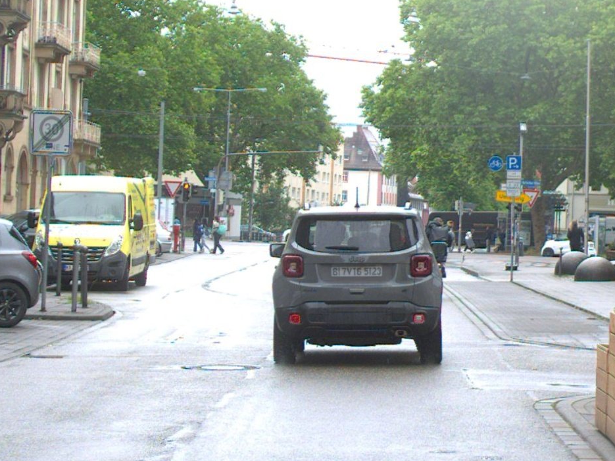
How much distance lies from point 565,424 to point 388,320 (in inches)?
229

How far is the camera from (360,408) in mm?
18512

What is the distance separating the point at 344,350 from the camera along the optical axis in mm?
23160

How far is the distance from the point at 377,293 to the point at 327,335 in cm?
67

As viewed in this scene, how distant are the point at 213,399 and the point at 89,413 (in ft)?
5.74

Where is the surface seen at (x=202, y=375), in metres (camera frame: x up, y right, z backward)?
(-1.41, -1.03, -22.07)

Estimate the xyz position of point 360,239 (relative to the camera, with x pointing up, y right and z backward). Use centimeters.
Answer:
(-10, 54, -2289)

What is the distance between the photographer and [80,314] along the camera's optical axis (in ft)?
108

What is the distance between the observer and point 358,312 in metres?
22.7

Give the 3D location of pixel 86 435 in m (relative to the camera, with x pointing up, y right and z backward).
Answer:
(-1.44, -1.57, -16.00)

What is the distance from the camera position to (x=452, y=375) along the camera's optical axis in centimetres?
2235

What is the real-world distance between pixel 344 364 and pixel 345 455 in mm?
8954

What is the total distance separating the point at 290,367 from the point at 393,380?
1989 millimetres

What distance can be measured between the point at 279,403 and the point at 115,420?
186 cm

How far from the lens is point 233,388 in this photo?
20192 mm

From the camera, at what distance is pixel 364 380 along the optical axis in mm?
21257

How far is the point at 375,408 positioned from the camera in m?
18.4

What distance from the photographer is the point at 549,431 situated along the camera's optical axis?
16.8 m
